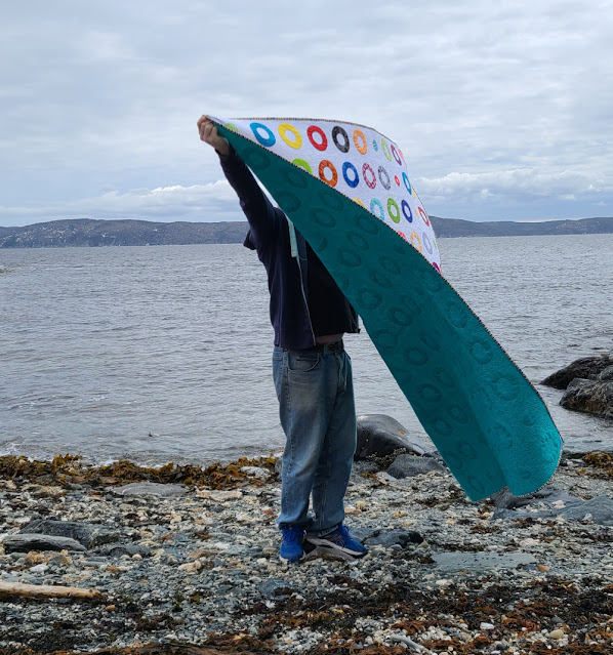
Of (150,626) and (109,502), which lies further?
(109,502)

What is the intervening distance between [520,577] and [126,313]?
29.1m

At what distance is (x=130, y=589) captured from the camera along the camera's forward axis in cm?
401

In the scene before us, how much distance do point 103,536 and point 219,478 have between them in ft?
8.82

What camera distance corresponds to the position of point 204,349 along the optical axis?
20.0m

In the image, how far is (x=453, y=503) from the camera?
617 centimetres

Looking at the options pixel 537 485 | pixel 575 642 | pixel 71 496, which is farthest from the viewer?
pixel 71 496

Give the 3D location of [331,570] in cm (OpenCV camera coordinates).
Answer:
(15, 148, 425)

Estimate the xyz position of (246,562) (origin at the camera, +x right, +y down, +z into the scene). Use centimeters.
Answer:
(-39, 151, 449)

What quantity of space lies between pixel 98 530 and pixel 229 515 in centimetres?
109

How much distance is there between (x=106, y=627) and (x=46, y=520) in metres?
2.34

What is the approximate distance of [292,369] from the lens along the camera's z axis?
13.7ft

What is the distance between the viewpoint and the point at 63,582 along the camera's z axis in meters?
4.05

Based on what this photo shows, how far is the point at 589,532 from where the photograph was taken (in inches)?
196

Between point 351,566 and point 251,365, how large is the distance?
1271cm

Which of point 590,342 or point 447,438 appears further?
point 590,342

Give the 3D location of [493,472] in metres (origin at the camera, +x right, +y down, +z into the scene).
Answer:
(1.20, 0.93, 4.46)

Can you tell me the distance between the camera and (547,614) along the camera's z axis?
3512 millimetres

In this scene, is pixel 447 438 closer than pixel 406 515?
Yes

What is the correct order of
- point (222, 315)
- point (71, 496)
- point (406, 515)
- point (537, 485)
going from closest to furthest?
point (537, 485) < point (406, 515) < point (71, 496) < point (222, 315)

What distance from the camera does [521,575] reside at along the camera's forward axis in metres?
4.11

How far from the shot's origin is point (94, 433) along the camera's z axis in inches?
435

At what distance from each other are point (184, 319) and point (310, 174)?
25.9 meters
